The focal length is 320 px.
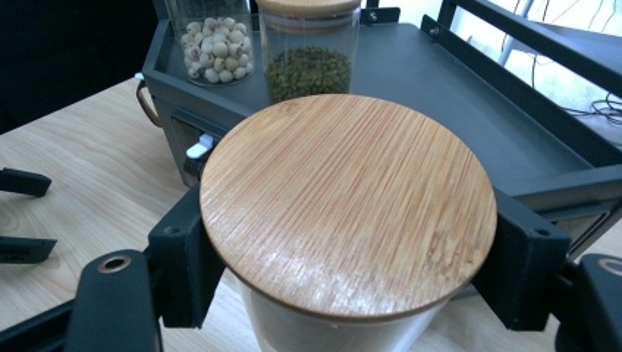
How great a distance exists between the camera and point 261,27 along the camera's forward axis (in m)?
0.192

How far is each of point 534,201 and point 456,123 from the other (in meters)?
0.088

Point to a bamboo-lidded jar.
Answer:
[345, 201]

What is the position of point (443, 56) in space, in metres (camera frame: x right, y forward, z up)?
(0.136, 0.326, 0.123)

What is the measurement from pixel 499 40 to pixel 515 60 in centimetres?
65.3

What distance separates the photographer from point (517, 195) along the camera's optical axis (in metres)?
0.160

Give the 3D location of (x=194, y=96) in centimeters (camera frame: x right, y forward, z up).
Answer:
(-8.3, 22.8, 5.8)

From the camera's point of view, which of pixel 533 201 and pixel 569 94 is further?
pixel 569 94

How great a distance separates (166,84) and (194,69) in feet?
0.110

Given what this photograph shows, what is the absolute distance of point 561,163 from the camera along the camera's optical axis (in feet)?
0.681

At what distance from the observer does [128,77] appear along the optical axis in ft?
4.183

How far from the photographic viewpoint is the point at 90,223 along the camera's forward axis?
313 millimetres

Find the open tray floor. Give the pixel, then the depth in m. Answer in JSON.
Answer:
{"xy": [439, 88], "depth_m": 0.276}

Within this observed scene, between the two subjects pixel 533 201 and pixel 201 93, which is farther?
pixel 201 93

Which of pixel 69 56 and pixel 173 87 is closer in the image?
pixel 173 87

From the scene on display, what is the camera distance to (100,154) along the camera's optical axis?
1.275ft

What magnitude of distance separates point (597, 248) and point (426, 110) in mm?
214

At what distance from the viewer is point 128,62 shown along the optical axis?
1256mm

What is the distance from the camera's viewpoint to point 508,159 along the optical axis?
210 mm
